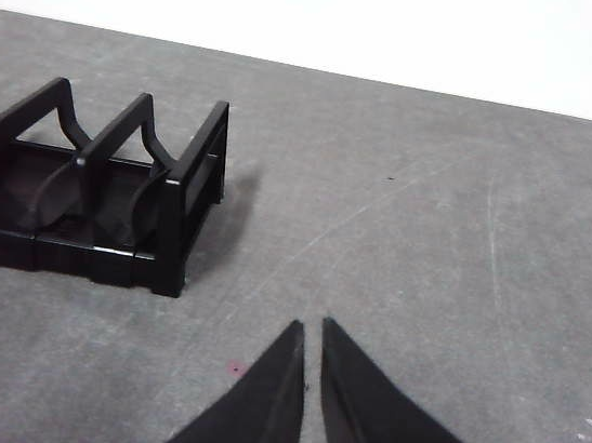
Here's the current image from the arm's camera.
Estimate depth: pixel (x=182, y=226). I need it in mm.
Its depth is about 269 millimetres.
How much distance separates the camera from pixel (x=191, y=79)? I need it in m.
It's about 0.582 metres away.
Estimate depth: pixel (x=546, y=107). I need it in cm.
I'd say 66.3 centimetres.
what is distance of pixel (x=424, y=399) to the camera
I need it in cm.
It's 25.5 centimetres away.
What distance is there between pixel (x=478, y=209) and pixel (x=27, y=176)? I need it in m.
About 0.361 metres.
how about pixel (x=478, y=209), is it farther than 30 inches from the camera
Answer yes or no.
No
